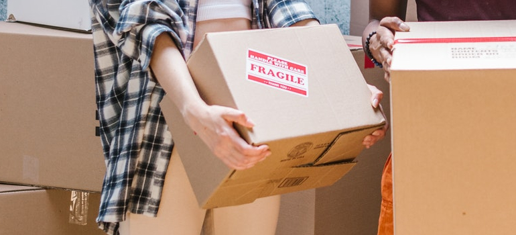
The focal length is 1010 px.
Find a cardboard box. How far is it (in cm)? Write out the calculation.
Location: (278, 111)
Edges: (183, 160), (358, 69)
Apparent span = sqrt((358 - 183)^2 + (160 - 69)^2) = 197 px
True span: about 35.1 cm
Depth = focal length * true span / apparent span = 1010 * 35.1 / 197 = 180.0 cm
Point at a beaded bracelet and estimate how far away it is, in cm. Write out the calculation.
Location: (369, 51)
Edges: (368, 35), (374, 64)
Apparent span = sqrt((374 - 368)^2 + (64 - 35)^2) = 30 px
True span: about 6.2 cm
Depth = focal length * true span / apparent span = 1010 * 6.2 / 30 = 208.7 cm
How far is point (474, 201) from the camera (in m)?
1.62
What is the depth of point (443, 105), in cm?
158.8
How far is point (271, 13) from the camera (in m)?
2.09
